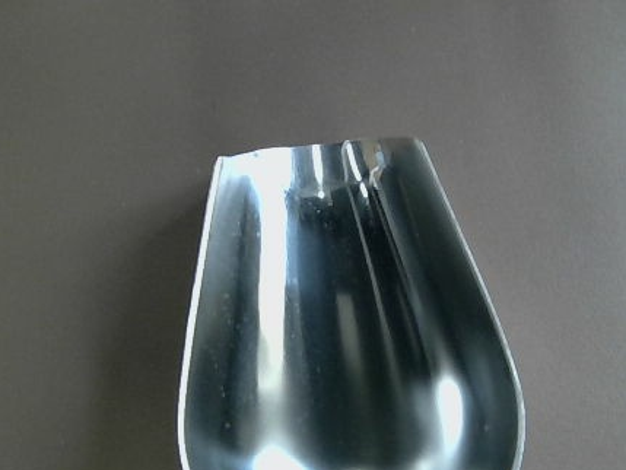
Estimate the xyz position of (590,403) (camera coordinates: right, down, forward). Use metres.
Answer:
(0.095, 0.058, 0.225)

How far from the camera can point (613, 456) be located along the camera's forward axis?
221 millimetres

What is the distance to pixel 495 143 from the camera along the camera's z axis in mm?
247

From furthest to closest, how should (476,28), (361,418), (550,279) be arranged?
(476,28) → (550,279) → (361,418)

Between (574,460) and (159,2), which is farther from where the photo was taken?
(159,2)

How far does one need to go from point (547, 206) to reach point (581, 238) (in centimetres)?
1.6

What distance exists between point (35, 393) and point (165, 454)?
0.164 feet

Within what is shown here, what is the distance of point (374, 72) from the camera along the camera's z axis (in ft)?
0.837

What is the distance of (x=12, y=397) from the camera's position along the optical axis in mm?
232

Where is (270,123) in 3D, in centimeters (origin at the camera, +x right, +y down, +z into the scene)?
(-1.5, -4.1, 25.2)

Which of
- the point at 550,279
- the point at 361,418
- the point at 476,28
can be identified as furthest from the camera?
the point at 476,28

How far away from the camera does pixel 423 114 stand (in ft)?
0.823

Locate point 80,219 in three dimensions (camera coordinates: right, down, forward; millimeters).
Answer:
(-83, -5, 246)

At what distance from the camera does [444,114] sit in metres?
0.250

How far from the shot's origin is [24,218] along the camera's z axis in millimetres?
247

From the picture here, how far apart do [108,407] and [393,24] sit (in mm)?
174

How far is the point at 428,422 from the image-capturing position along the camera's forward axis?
0.212 meters

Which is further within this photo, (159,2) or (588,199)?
(159,2)

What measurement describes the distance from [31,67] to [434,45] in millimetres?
151

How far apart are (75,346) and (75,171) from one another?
63 mm

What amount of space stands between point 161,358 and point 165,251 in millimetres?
38

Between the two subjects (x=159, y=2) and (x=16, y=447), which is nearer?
(x=16, y=447)

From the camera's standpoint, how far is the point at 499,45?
25.6 centimetres
